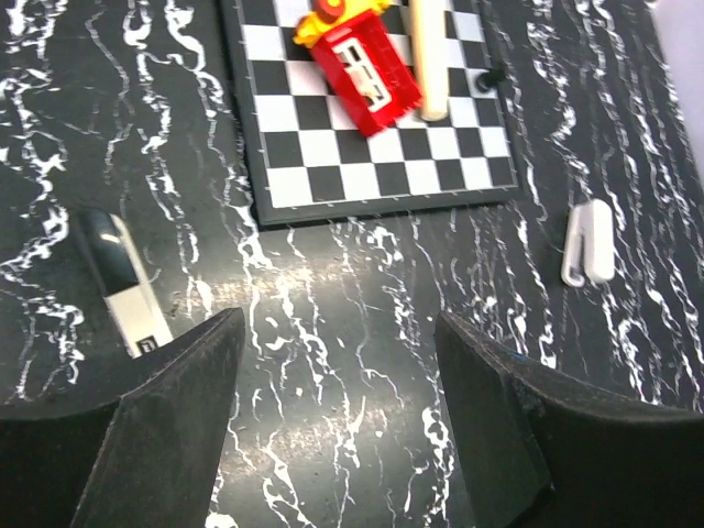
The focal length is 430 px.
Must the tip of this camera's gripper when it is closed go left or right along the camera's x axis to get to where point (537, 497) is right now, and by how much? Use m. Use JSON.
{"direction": "right", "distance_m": 0.034}

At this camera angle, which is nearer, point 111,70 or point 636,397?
point 111,70

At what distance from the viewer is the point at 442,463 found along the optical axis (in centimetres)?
43.4

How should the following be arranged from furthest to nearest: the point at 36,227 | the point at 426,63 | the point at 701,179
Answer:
the point at 701,179, the point at 426,63, the point at 36,227

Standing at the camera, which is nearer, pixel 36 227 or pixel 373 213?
pixel 36 227

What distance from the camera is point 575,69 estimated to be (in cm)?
59.5

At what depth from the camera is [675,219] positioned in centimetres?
62.9

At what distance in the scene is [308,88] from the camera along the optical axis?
0.415 metres

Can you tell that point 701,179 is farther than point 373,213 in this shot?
Yes

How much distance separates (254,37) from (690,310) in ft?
2.222

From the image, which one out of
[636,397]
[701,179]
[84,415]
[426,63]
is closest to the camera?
[84,415]

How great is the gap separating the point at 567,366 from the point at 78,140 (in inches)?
22.02

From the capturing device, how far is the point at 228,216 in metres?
0.391

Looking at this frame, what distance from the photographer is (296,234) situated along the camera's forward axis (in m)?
0.412

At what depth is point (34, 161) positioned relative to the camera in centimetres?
34.0

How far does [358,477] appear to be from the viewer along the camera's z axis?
0.399 m

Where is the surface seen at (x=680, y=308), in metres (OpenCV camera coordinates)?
(0.477, 0.058, 0.603)

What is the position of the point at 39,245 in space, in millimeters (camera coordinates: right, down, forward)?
(-238, -17, 333)

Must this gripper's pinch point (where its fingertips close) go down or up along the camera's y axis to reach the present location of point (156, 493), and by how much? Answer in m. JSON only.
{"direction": "down", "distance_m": 0.024}

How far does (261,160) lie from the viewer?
38.8cm

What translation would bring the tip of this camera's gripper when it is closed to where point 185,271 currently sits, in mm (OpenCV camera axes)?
(-135, -15, 221)

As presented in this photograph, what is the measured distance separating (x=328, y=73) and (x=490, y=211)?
24.0 cm

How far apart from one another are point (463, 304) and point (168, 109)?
0.351 m

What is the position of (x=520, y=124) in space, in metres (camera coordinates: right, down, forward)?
(0.223, -0.180, 0.540)

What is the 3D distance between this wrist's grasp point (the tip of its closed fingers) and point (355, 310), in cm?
27.5

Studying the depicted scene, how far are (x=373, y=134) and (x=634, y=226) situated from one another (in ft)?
1.374

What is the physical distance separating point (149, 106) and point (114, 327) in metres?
0.194
